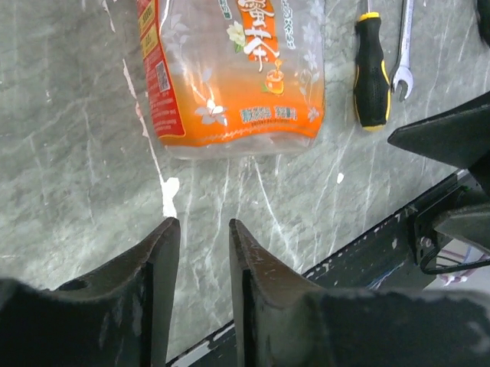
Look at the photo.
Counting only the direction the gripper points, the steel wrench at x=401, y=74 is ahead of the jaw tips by 9 inches.
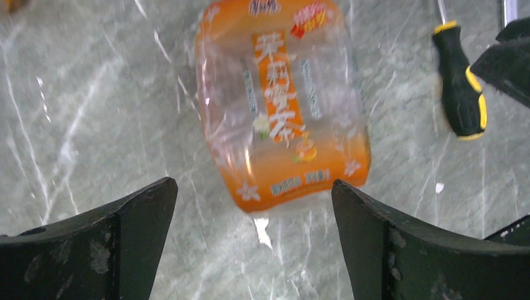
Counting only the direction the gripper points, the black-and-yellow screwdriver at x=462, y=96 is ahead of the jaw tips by 4 inches.
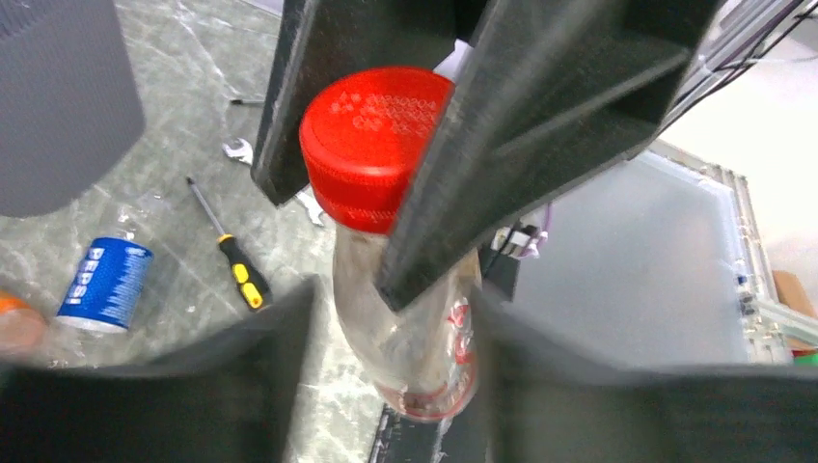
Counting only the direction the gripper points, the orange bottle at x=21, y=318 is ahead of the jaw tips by 3 inches.
